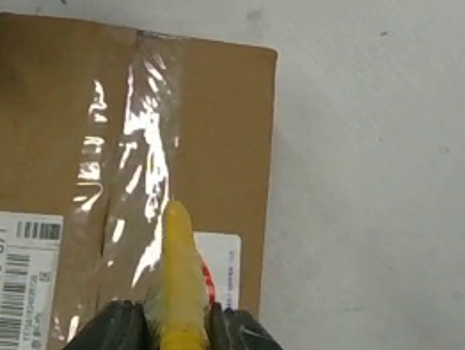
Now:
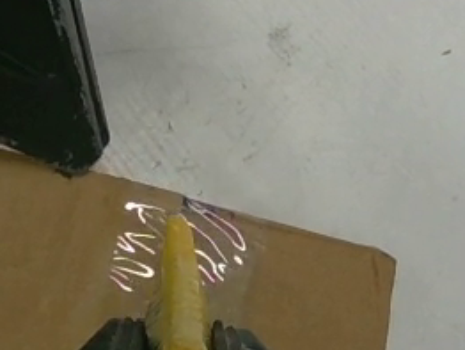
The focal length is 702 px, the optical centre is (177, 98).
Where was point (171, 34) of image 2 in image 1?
[177, 11]
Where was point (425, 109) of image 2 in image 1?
[362, 73]
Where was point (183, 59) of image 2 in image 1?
[184, 28]
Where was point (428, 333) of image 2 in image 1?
[351, 235]
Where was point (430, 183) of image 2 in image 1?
[362, 127]
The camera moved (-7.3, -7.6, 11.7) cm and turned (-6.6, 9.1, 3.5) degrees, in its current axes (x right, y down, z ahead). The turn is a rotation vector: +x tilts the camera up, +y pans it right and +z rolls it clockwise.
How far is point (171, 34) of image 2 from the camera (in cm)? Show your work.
Match in image 1: (177, 11)
Lens distortion: small
Without the rotation = (177, 11) rotated by (6.6, -9.1, -3.5) degrees = (55, -71)
Parallax in x = 55 - 171 = -116 px
Pixels from centre = 55 - 177 = -122 px
Depth = (focal length * move right - pixels from centre * move ahead) / parallax = (702 * (-7.3) - (-122) * 11.7) / (-116) = (-5124.6 - (-1427.4)) / (-116) = -3697.2 / (-116) = 31.9 cm
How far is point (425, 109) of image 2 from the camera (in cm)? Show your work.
Match in image 1: (362, 73)
Lens distortion: small
Without the rotation = (362, 73) rotated by (6.6, -9.1, -3.5) degrees = (244, -15)
Parallax in x = 244 - 425 = -181 px
Pixels from centre = 244 - 177 = 67 px
Depth = (focal length * move right - pixels from centre * move ahead) / parallax = (702 * (-7.3) - 67 * 11.7) / (-181) = (-5124.6 - 783.9) / (-181) = -5908.5 / (-181) = 32.6 cm
